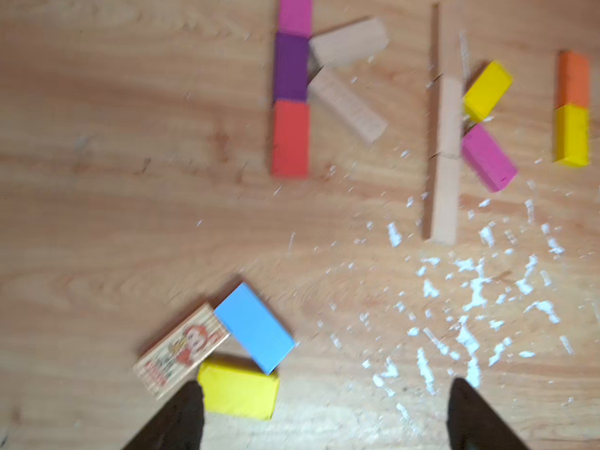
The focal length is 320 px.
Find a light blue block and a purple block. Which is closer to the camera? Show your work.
Light blue block: at (243, 314), depth: about 23.9 cm
Purple block: at (483, 154), depth: about 31.0 cm
Compare the depths: 23.9 < 31.0
Answer: light blue block
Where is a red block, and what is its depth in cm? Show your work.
Position in the image: (291, 112)
Edge pixels: (289, 177), (293, 101)
Apparent size = sqrt((293 - 289)^2 + (177 - 101)^2) = 76 px
Actual size: about 6.2 cm
Depth = focal length * actual size / apparent size = 320 * 6.2 / 76 = 26.1 cm
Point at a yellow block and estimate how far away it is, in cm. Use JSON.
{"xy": [240, 392], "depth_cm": 23.1}
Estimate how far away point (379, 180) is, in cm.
29.6
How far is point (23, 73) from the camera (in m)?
0.240
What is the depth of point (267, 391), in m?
0.235
